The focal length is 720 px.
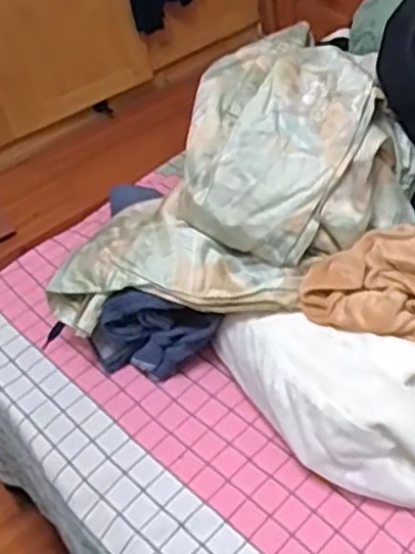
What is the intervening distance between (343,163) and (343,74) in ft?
0.449

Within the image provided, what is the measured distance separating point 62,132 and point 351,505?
1.756 m

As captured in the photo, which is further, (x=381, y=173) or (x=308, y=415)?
(x=381, y=173)

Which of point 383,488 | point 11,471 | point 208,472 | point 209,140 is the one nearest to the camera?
point 383,488

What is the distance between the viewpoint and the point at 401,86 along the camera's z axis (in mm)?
882

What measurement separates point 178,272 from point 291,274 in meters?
0.135

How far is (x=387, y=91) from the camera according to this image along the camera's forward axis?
90.2 cm

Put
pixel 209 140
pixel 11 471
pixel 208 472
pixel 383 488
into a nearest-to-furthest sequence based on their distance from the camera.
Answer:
pixel 383 488
pixel 208 472
pixel 209 140
pixel 11 471

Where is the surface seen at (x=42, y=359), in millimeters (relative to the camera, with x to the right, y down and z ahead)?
(-208, 102, 944)

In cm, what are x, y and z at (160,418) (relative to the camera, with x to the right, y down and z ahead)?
(-5.2, 16.0, 85.7)

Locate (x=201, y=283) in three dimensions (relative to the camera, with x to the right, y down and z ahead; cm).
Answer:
(-0.6, 0.7, 83.5)

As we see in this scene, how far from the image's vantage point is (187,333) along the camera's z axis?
868 millimetres

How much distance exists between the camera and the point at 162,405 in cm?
87.0

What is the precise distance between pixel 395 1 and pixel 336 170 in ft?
0.869

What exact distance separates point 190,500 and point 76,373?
229 mm

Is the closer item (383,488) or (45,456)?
(383,488)

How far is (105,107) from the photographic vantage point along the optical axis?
2.412 metres

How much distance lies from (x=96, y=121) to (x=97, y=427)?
1.654 metres

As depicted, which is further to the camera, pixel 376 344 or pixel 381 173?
pixel 381 173

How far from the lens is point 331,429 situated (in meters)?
0.727

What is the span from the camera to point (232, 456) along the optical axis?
31.85 inches

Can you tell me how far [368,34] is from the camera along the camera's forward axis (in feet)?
3.144

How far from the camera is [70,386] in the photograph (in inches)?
35.71
